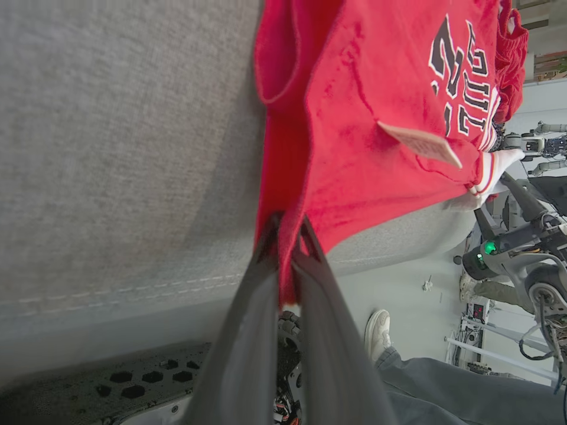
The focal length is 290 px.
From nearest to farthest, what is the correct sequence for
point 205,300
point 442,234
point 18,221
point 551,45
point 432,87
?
point 18,221, point 205,300, point 432,87, point 442,234, point 551,45

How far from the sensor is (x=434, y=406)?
0.622 metres

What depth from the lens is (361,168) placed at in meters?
0.147

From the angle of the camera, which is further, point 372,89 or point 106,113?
point 372,89

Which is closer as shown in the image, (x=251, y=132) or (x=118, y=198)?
(x=118, y=198)

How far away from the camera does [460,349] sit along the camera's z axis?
2.181 meters

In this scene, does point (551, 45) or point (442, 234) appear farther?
point (551, 45)

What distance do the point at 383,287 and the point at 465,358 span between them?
179.2cm

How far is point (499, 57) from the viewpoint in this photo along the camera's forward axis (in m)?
0.401

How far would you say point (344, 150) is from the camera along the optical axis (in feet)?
0.435

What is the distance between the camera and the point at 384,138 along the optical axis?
5.93 inches

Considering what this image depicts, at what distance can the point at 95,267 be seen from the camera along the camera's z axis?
0.081m

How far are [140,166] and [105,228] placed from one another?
2.0 centimetres

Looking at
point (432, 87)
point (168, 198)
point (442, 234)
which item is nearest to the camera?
point (168, 198)

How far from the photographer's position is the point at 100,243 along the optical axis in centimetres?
7.8

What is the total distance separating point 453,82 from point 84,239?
264 millimetres

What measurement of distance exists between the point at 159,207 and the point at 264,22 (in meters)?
0.065

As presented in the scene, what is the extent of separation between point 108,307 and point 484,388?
919mm

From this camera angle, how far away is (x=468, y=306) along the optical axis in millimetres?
2405

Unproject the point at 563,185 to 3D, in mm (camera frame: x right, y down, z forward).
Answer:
(1482, -145, 1484)

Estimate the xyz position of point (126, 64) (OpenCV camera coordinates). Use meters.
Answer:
(-0.036, -0.035, 0.064)

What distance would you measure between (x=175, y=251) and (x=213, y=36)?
0.068m

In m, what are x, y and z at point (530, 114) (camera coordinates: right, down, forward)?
(2.558, -1.011, 2.888)
